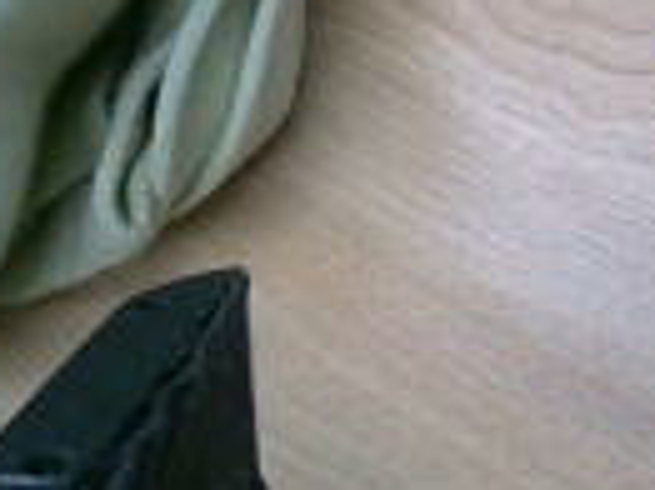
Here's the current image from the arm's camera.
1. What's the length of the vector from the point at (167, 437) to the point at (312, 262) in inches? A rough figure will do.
3 inches
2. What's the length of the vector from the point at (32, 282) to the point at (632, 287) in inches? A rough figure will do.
4 inches
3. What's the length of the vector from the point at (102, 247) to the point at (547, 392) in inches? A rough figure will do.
3 inches
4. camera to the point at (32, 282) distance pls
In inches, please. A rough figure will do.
7 inches
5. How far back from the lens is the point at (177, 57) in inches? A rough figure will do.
6 inches
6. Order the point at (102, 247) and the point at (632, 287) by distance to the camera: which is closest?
the point at (632, 287)
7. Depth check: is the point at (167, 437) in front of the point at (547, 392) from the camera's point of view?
yes
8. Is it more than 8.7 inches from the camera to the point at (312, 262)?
no
